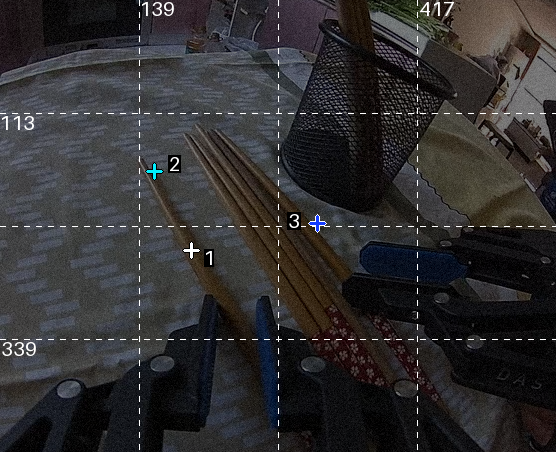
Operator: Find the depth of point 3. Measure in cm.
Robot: about 18.0 centimeters
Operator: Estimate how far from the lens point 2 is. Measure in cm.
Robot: about 16.7 centimeters
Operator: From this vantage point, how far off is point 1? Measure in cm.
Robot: about 14.1 centimeters
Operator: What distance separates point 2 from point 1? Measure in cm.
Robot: about 5.9 centimeters
